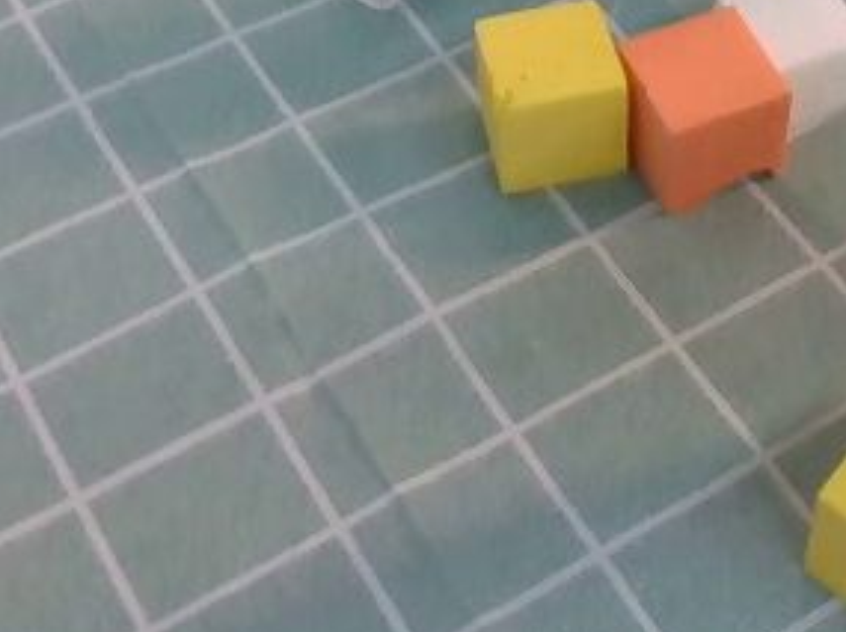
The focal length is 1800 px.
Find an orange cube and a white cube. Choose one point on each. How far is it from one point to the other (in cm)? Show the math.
Orange cube: at (710, 105), depth ≈ 46.5 cm
White cube: at (811, 31), depth ≈ 49.5 cm
Difference in the image plane ≈ 3.5 cm
Depth difference = 49.5 − 46.5 = 3.0 cm
Straight-line distance = √(difference in the image plane² + depth difference²) = √(3.5² + 3.0²) = 4.6 cm
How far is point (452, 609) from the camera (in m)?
0.41
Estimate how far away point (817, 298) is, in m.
0.47
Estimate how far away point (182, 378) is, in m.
0.45
